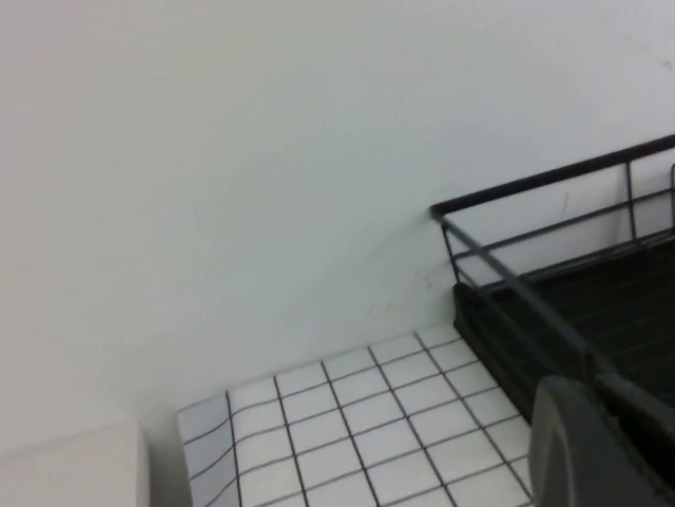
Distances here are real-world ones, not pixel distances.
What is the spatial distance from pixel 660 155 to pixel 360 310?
347mm

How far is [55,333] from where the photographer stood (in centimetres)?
59.2

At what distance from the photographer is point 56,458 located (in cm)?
63.8

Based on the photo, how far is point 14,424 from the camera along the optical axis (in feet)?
2.05

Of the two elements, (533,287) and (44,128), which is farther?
(533,287)

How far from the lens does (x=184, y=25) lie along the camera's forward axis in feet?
1.64

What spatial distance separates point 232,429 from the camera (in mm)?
621

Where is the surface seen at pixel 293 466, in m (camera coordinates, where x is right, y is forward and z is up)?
(-0.040, 0.556, -0.178)

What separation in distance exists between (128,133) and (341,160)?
18.3 centimetres

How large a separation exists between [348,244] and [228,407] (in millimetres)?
207

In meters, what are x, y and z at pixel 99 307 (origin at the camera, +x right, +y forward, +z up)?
(-0.220, 0.590, -0.044)

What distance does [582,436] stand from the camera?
0.289ft

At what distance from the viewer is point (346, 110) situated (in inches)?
22.11

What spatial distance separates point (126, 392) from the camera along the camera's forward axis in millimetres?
639

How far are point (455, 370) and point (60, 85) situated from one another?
16.79 inches

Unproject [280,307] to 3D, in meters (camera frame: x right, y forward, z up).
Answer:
(-0.060, 0.638, -0.048)

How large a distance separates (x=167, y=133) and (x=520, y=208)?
13.83 inches

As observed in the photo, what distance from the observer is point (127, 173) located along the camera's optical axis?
0.54 meters

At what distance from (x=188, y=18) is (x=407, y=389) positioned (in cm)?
37.9
